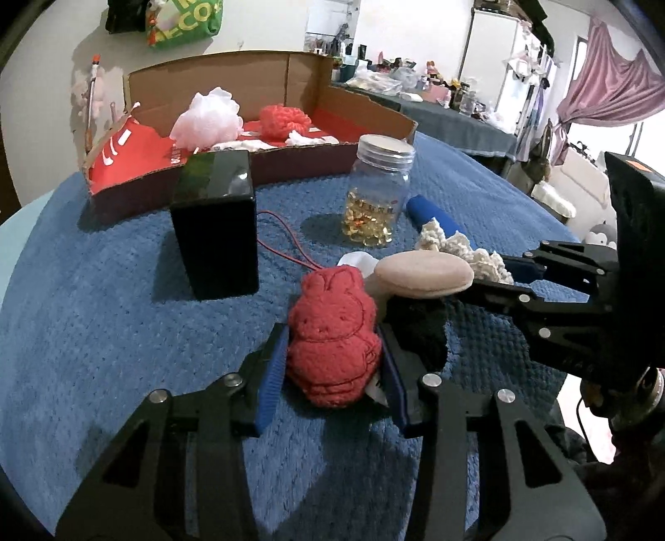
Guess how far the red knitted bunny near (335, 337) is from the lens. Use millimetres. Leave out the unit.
104

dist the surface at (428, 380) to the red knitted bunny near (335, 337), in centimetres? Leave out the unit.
4.3

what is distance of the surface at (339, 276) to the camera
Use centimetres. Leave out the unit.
12.9

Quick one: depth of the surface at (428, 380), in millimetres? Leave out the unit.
73

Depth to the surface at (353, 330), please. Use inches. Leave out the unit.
4.2

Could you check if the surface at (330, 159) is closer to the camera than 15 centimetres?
no

